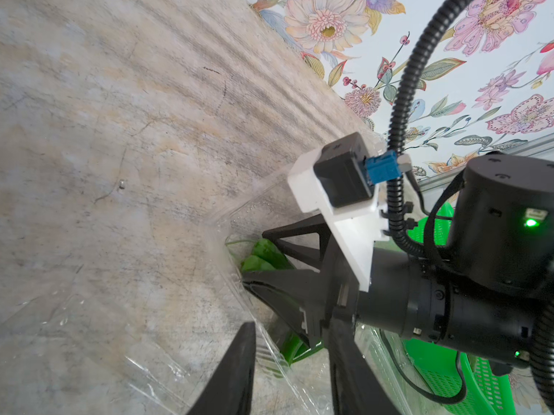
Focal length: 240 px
- Along the viewing direction, how far away is the surface at (32, 307)? Answer in a sentence.
- The camera is separated from the surface at (32, 307) by 13.9 cm.
- Estimate the distance from the camera to the surface at (540, 143). Answer in a sentence.
- The estimated depth of the surface at (540, 143) from the camera is 62.3 cm.
- What distance separates the surface at (342, 398) from the camera? Answer in a sentence.
- Looking through the camera, the surface at (342, 398) is about 7.8 cm away.
- What depth would a depth sensor at the camera report for the surface at (405, 274)? Answer in a sentence.
- The camera sees the surface at (405, 274) at a depth of 16.1 cm.
